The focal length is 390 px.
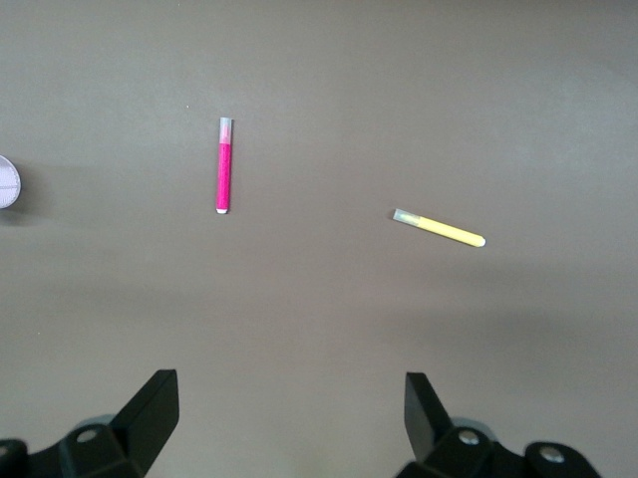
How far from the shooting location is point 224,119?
0.532 metres

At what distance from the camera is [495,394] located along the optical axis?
1.911ft

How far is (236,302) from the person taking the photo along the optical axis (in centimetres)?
58.1

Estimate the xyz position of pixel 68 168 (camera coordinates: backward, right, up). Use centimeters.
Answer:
(-56.1, -37.2, 10.5)

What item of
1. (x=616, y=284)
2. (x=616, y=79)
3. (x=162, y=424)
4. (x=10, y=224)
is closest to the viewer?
(x=162, y=424)

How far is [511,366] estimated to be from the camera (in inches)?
22.57

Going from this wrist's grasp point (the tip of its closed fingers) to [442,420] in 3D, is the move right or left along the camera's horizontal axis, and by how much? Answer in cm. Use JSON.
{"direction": "right", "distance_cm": 4.7}

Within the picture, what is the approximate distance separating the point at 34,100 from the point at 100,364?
1.348ft

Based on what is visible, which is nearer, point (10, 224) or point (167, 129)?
point (167, 129)

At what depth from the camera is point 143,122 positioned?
21.35 inches

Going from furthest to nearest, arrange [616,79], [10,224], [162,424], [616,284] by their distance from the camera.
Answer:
[10,224] > [616,284] > [616,79] > [162,424]

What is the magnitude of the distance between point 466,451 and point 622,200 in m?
0.576

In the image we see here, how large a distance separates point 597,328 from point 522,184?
24.1 centimetres

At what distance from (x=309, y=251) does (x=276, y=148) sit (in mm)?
152

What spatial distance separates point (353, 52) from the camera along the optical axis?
50.9 cm

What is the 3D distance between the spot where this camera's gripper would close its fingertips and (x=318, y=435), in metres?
0.516

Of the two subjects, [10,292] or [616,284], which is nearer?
[616,284]

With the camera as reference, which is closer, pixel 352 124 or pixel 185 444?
pixel 352 124

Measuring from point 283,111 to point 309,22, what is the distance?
0.389 feet

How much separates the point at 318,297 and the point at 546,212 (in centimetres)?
34.2

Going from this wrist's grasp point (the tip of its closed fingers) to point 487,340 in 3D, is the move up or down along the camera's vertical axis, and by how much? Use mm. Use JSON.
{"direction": "down", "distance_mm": 88}

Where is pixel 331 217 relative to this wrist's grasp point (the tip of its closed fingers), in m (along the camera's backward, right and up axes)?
(-0.386, 0.025, 0.092)

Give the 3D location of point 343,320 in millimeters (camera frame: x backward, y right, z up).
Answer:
(-576, 33, -119)

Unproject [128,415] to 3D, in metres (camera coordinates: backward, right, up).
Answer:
(-0.117, -0.059, -0.053)

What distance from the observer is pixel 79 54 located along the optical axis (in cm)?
53.1

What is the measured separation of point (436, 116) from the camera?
0.517 metres

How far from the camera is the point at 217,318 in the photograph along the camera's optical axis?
1.928ft
